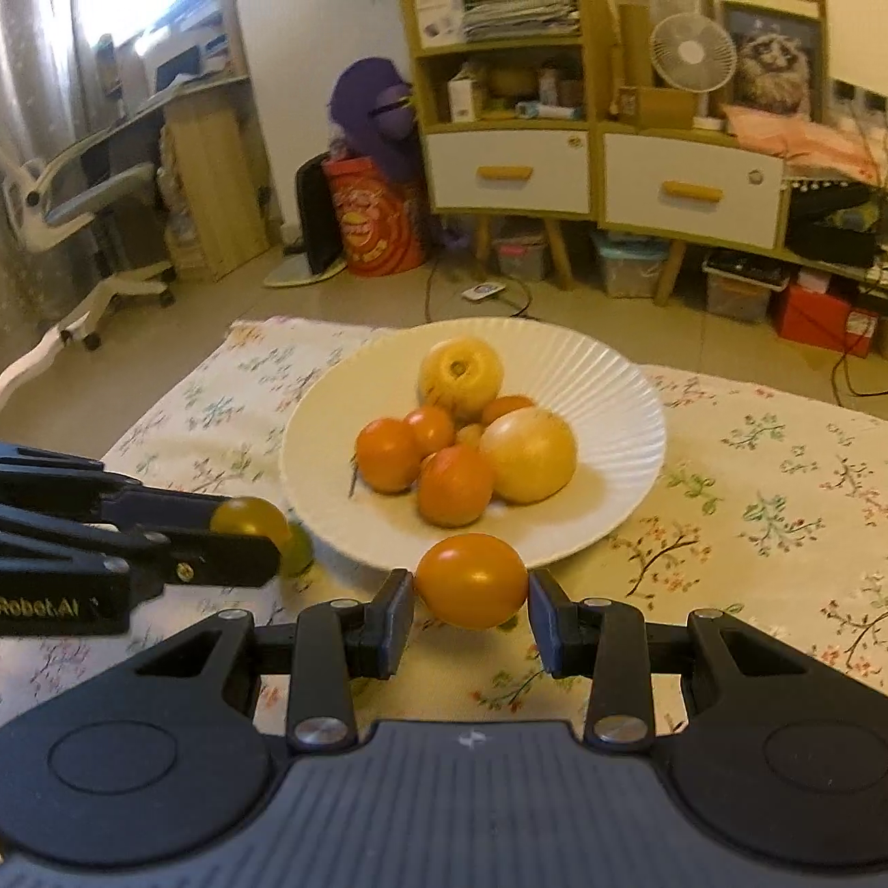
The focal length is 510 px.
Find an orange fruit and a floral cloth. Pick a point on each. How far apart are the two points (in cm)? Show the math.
Orange fruit: at (457, 479), depth ≈ 23.0 cm
Floral cloth: at (858, 537), depth ≈ 22.1 cm
Offset in the image plane ≈ 22.7 cm
Depth offset = 23.0 − 22.1 = 0.9 cm
Straight-line distance = √(offset in the image plane² + depth offset²) = √(22.7² + 0.9²) = 22.7 cm
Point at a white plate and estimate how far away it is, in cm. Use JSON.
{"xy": [570, 374], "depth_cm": 31.2}
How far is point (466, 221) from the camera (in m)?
1.114
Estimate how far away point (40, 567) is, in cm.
7.7
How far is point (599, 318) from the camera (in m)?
1.025
